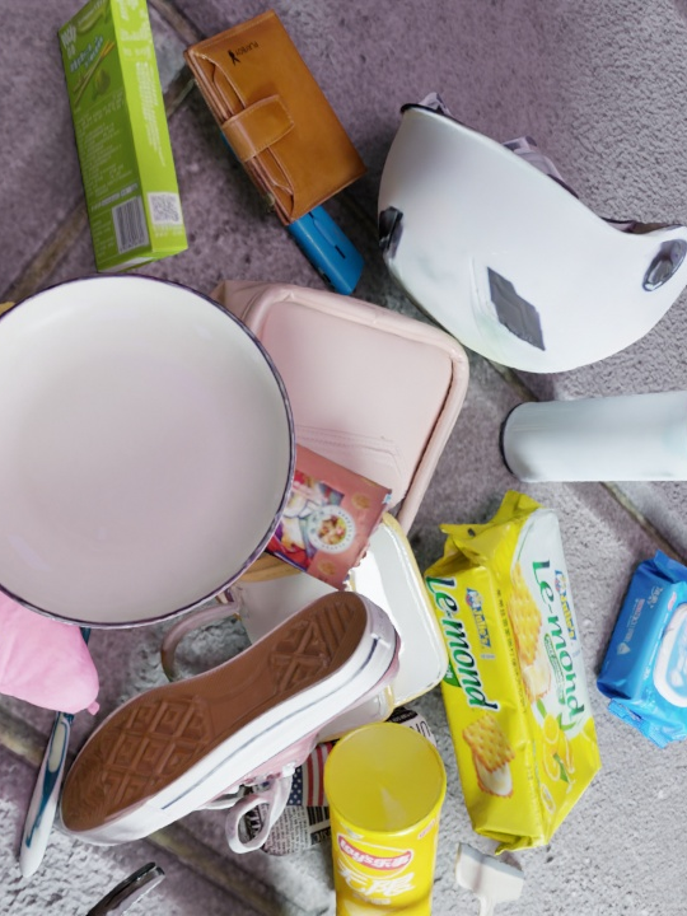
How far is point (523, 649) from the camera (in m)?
0.836
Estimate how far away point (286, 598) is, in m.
0.741
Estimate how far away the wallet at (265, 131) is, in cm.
79.4
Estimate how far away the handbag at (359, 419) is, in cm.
79.9
